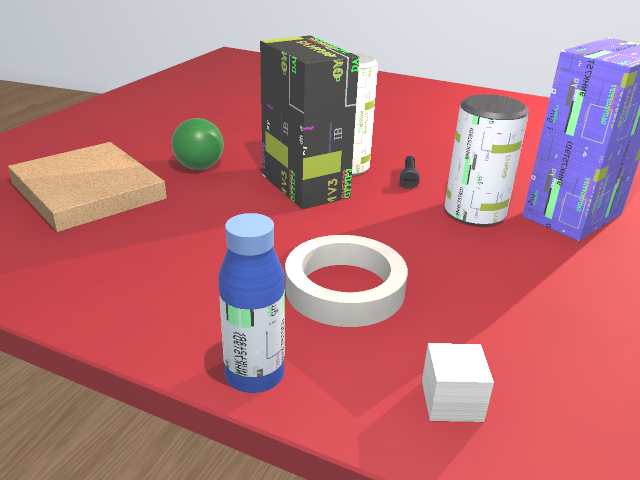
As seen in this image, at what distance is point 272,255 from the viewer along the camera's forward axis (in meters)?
0.39

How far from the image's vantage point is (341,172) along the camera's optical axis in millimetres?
659

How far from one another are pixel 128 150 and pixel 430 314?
1.523ft

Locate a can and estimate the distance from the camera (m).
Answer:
(485, 158), 0.595 m

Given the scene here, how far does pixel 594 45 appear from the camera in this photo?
0.59 metres

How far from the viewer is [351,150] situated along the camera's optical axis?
65.2 cm

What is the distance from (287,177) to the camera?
0.67 metres

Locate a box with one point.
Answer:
[308,118]

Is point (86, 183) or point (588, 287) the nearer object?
point (588, 287)

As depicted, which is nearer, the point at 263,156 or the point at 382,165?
the point at 263,156

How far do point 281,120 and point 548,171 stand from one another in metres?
0.28

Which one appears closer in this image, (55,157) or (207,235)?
(207,235)

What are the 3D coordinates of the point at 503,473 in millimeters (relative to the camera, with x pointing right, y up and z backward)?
(112, -143, -374)

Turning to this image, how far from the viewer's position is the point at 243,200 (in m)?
0.67

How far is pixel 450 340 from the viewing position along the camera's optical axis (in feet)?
1.57

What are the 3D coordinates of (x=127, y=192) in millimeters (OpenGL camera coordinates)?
(-199, 49, -631)

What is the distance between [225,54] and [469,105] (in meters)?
0.72

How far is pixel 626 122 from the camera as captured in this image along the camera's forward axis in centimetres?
57.0

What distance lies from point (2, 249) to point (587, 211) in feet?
1.84
